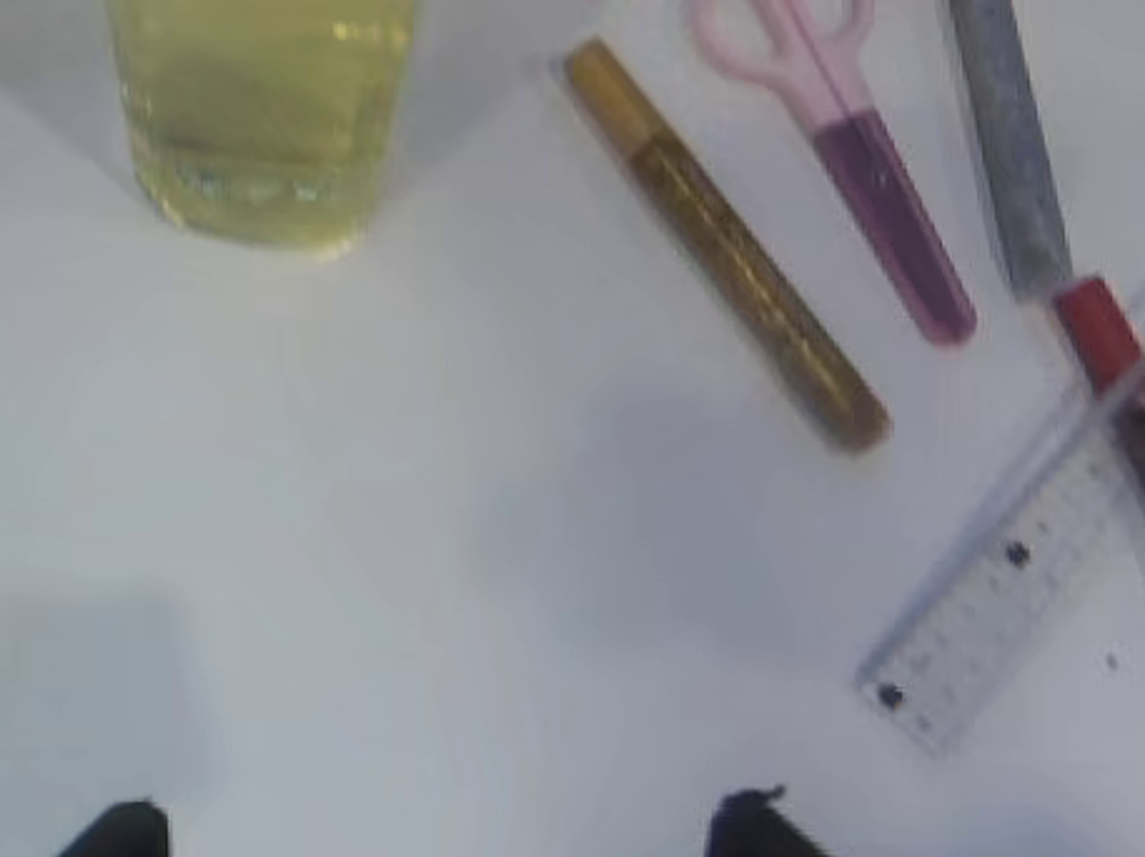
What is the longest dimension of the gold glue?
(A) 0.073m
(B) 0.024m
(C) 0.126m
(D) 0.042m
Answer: (C)
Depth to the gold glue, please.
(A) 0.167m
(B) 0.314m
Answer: (B)
